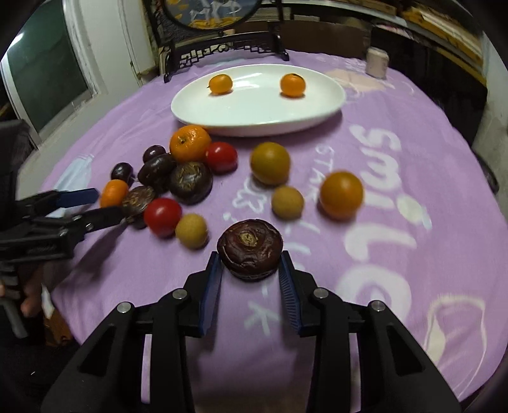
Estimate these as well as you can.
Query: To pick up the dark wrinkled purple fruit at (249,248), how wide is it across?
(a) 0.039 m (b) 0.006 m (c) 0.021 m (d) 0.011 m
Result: (a)
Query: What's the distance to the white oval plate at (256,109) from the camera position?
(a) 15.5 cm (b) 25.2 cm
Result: (b)
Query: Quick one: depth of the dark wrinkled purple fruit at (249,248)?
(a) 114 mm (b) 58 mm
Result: (a)
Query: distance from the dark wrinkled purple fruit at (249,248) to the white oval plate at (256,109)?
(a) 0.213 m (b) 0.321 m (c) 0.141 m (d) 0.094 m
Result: (a)
